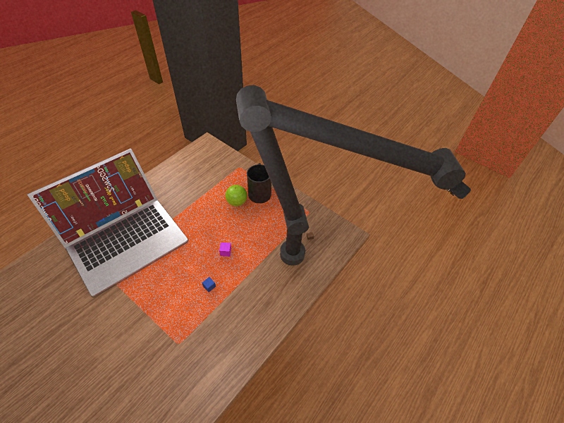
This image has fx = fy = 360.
> What's the length of the vector from the block at pixel <225, 249> to the mug at pixel <259, 189> in inches? Number only.
9.0
> Which sits further from the lens, pixel <144, 163> or the block at pixel <225, 249>?
pixel <144, 163>
> How far into the scene is the mug at pixel <259, 189>, counting from the camera in inches? Number only.
46.9
> So is the laptop at pixel <108, 221> further from the camera than 30 inches, would you say?
Yes.
> Are the camera and the cube at pixel <209, 284> separated by more than 70 inches?
No.
> Depth estimate for pixel <298, 315>, please. (in inches) Number only.
39.7
> Tell me if pixel <125, 275> is beyond 30 inches from the camera.
Yes.
